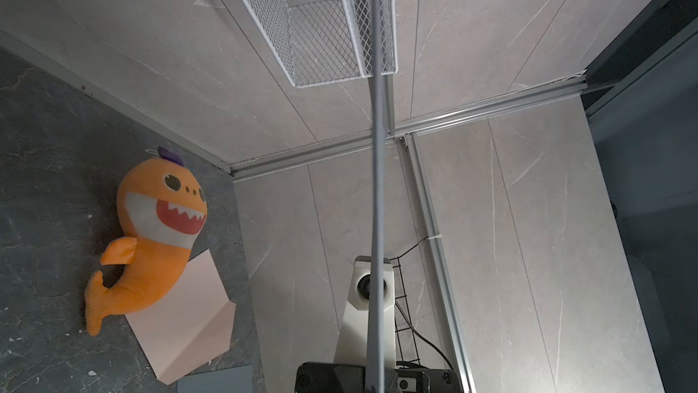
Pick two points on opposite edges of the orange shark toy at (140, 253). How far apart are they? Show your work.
Real size ~ 21.3 cm
Opposite edges: (114, 315), (181, 160)
Size in the image = sqrt((181 - 114)**2 + (315 - 160)**2) = 169 px
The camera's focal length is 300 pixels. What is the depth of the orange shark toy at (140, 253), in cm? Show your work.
Depth = focal length * real size / size in the image = 300 * 21.3 / 169 = 37.8 cm
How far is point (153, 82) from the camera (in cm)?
46.8
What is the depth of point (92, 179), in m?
0.39
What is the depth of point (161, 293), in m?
0.41
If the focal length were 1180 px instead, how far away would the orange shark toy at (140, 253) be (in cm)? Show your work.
Depth = focal length * real size / size in the image = 1180 * 21.3 / 169 = 148.7 cm
